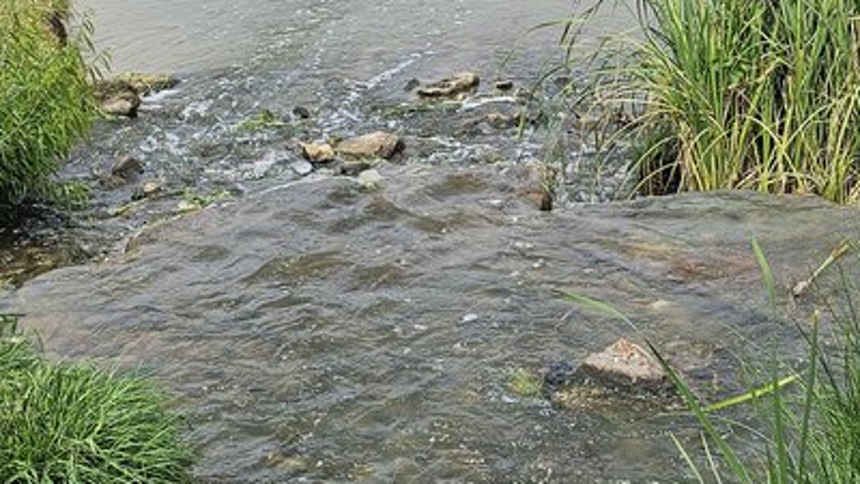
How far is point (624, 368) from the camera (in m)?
6.543
